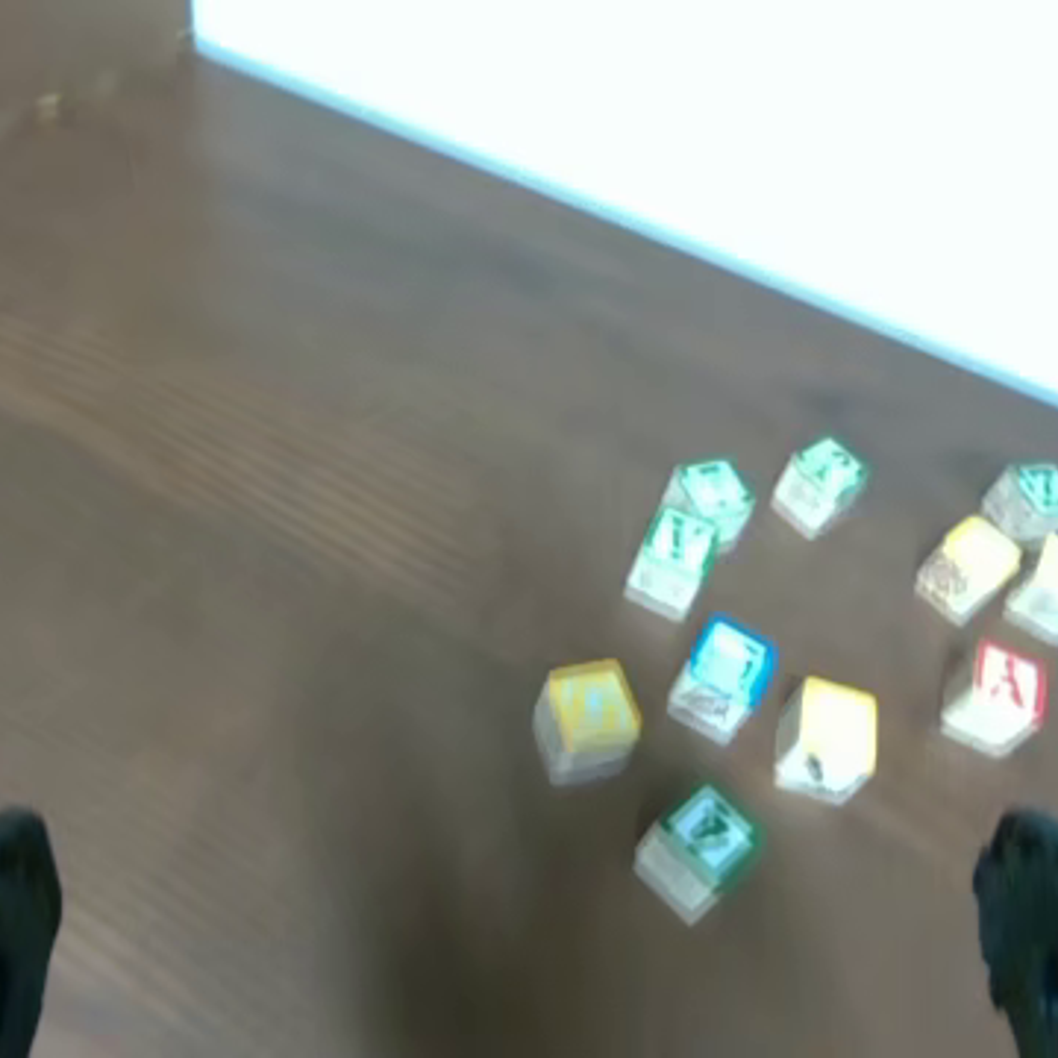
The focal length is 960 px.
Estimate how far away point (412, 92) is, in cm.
65.2
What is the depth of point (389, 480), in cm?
45.6
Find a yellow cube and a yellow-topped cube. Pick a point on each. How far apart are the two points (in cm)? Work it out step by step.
Yellow cube: pixel (1053, 601), depth: about 44.7 cm
Yellow-topped cube: pixel (827, 730), depth: about 37.1 cm
Difference in the image plane: about 14.0 cm
Depth difference = 44.7 - 37.1 = 7.6 cm
Total distance = sqrt(difference in the image plane^2 + depth difference^2) = sqrt(14.0^2 + 7.6^2) = 15.9 cm
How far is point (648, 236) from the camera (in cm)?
63.0
